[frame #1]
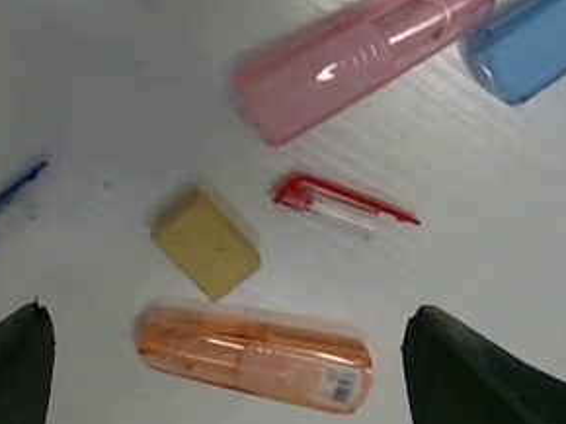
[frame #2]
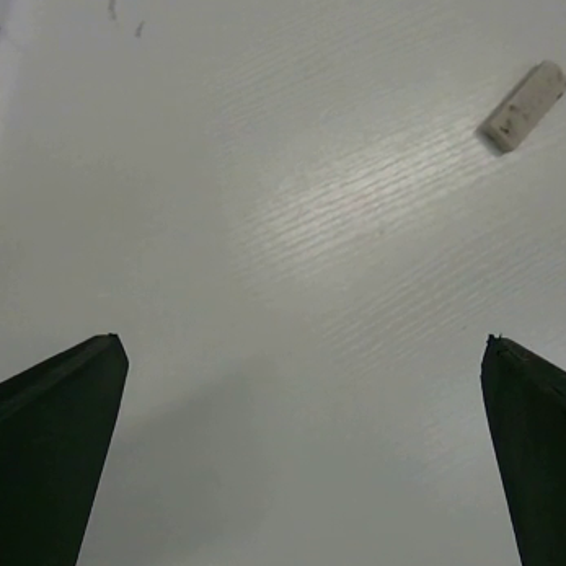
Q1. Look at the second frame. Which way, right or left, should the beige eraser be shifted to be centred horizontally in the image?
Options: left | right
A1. left

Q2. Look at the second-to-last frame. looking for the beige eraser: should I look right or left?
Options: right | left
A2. left

